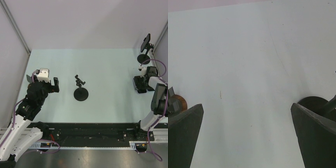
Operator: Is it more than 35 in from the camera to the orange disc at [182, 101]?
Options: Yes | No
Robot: No
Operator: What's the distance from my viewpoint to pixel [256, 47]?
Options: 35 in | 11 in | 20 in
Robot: 20 in
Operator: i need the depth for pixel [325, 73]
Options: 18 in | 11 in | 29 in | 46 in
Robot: 18 in
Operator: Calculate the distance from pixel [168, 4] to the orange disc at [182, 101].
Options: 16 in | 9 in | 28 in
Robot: 16 in
